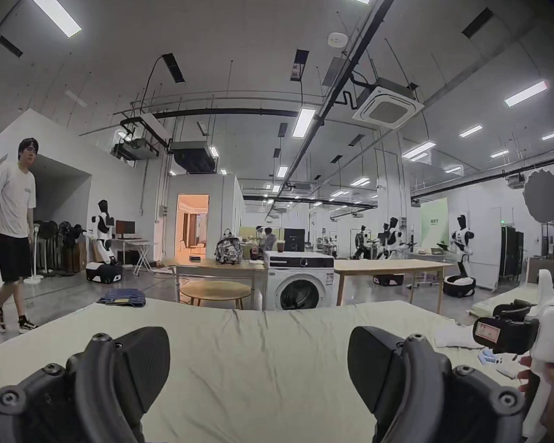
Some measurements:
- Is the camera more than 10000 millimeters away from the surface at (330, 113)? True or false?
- False.
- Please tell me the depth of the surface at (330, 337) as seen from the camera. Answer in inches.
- Approx. 30.1 inches.
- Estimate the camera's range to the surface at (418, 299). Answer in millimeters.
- Approx. 2902 millimeters.
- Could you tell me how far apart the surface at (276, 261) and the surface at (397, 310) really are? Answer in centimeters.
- Approx. 100.7 centimeters.
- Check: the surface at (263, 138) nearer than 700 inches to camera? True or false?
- True.
